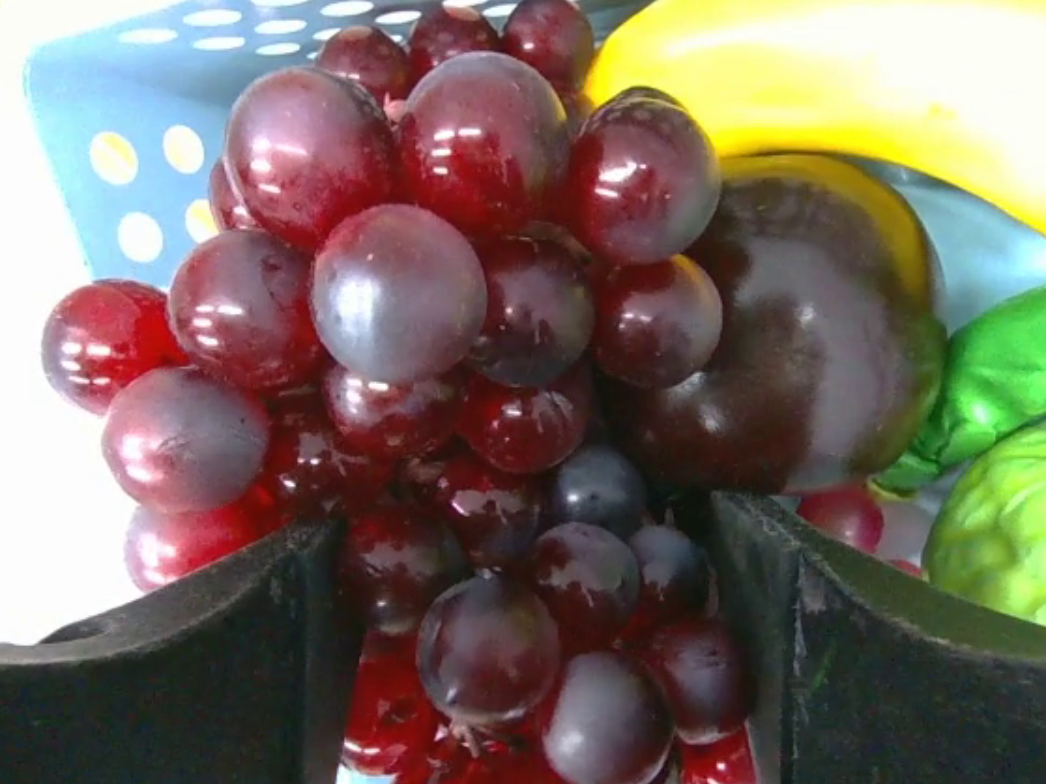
Estimate how far the banana at (876, 47) lies from the blue basket at (128, 103) in the physical scene. Report lengths in centimetres. Round it.
13
In the real world, how wide is one of the grapes? Report lengths in centimetres. Round it.
2
How far away does the banana sit from the point where this was shot? Report lengths in centimetres. Round it.
11
